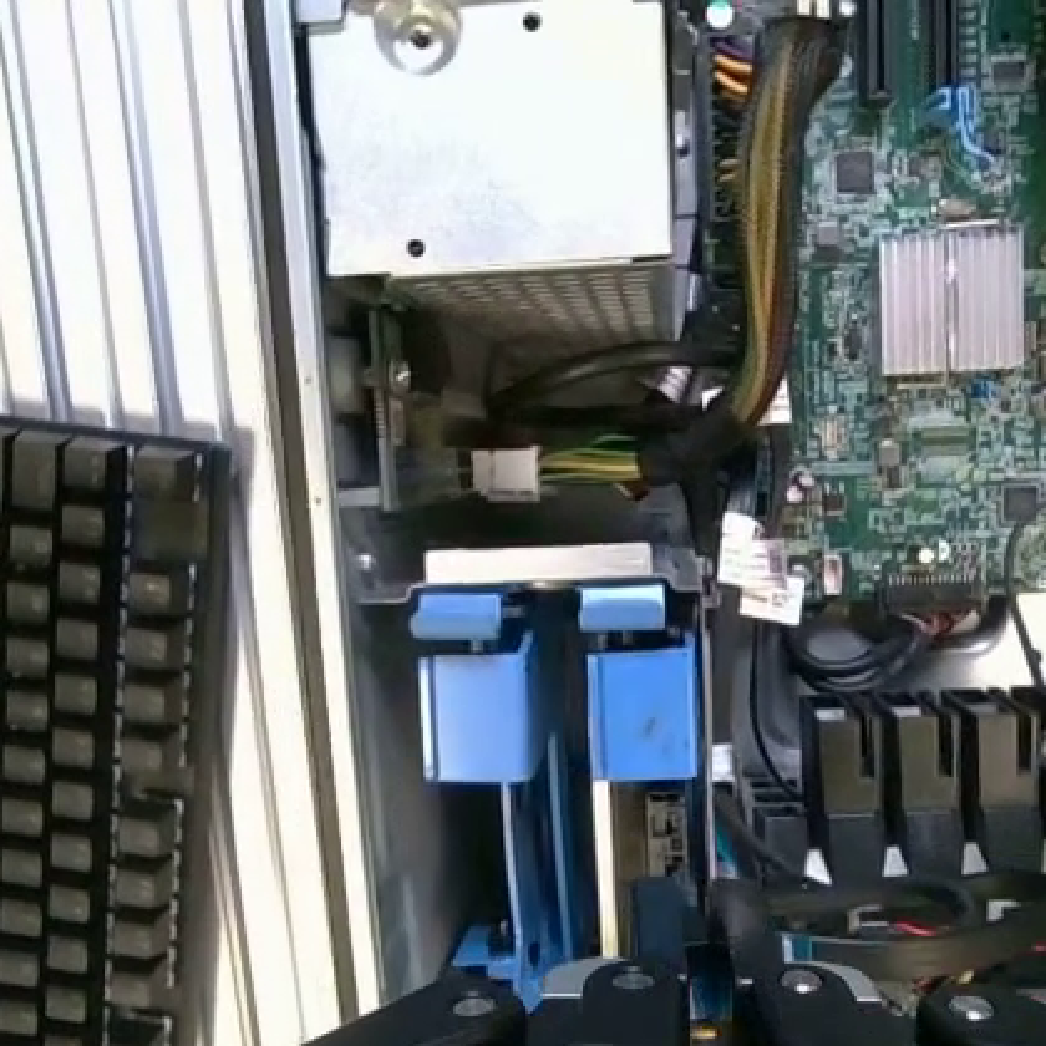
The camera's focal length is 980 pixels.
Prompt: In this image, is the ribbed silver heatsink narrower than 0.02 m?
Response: no

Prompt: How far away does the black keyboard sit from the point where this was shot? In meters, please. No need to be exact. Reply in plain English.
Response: Roughly 0.34 m from the viewpoint.

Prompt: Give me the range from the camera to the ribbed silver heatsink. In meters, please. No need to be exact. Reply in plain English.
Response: I'd estimate 0.31 m.

